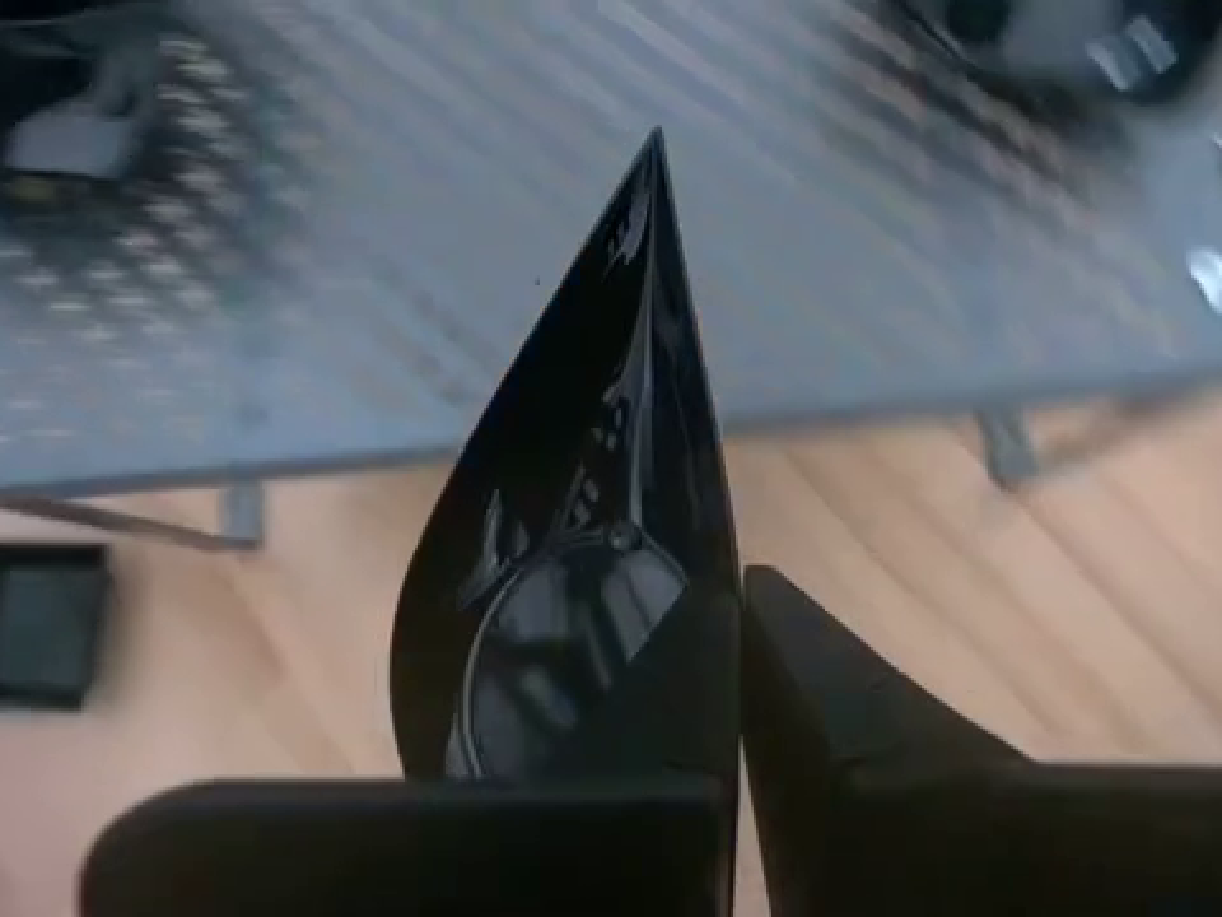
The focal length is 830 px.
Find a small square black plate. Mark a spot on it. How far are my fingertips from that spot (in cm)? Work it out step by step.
Where the fingertips would meet: pixel (734, 604), depth ≈ 10.9 cm
Small square black plate: pixel (26, 602), depth ≈ 31.2 cm
Ahead = object depth − fingertip depth = 31.2 − 10.9 = 20.3 cm
Right of the fingertips ≈ -25.0 cm
Down from the fingertips ≈ 3.4 cm
Straight-line distance = √(ahead² + right² + down²) = √(20.3² + (-25.0)² + 3.4²) = 32.4 cm
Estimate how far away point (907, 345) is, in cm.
18.3
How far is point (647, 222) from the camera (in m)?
0.106
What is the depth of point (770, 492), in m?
0.316
